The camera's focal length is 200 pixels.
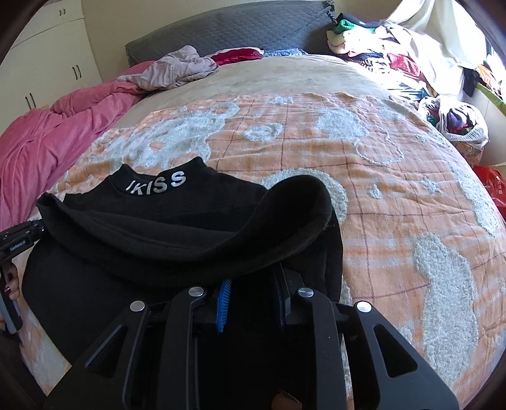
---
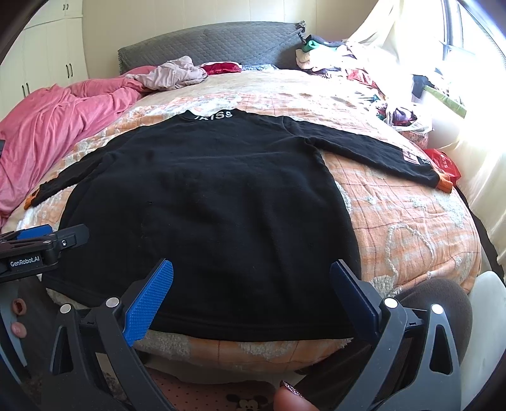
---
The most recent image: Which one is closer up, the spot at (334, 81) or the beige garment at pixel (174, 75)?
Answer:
the beige garment at pixel (174, 75)
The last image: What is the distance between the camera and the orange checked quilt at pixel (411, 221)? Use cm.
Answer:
19.6 centimeters
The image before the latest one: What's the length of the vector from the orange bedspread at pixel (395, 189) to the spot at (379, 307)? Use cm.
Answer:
13.3 centimeters
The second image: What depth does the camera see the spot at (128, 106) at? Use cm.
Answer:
75.8 centimeters
